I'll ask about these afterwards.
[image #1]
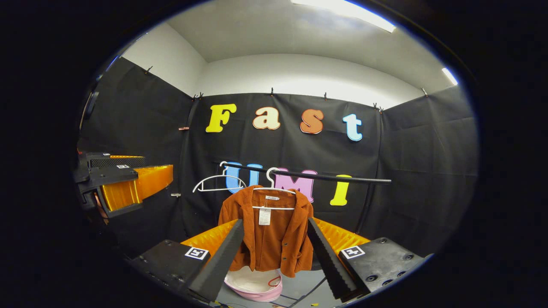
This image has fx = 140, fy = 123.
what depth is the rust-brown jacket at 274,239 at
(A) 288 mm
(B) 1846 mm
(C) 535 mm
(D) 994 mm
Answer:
(C)
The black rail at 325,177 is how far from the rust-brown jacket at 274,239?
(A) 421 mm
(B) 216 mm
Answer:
(A)
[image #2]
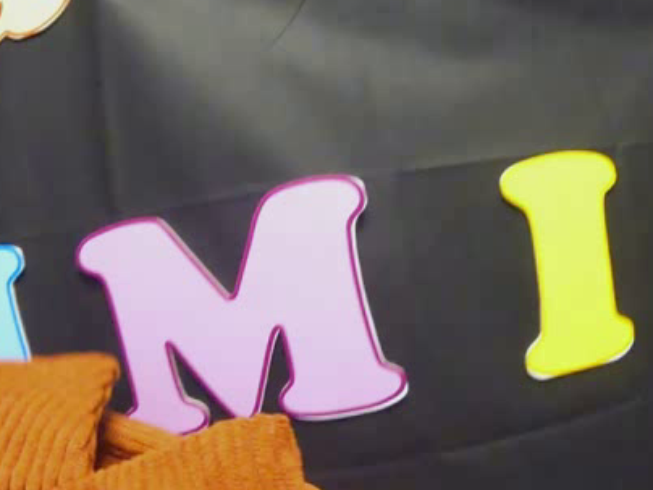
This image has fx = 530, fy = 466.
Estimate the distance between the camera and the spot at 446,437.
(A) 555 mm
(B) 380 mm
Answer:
(A)
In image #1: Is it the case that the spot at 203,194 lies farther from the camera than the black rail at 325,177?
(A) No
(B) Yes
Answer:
(B)
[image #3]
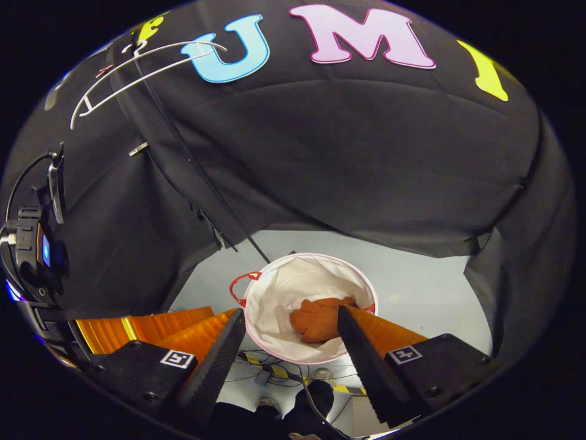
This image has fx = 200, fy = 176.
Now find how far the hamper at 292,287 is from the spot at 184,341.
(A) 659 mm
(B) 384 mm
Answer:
(A)
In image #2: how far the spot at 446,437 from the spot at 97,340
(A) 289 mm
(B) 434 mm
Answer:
(B)
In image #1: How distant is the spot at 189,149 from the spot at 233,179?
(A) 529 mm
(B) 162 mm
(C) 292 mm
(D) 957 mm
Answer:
(A)
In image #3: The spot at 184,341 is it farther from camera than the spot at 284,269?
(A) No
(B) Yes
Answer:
(A)
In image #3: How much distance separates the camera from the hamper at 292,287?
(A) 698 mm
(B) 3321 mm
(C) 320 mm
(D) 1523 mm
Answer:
(A)
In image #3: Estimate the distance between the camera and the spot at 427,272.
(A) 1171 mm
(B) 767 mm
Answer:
(B)
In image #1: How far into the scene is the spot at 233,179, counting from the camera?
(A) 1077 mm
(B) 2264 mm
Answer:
(A)
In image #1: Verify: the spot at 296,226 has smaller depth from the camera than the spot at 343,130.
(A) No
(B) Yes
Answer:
(B)
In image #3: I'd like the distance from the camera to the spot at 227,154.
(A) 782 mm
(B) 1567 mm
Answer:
(A)
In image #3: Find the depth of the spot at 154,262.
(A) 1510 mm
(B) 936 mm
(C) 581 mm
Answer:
(B)
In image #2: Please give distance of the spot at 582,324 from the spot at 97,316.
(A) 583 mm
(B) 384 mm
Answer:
(A)
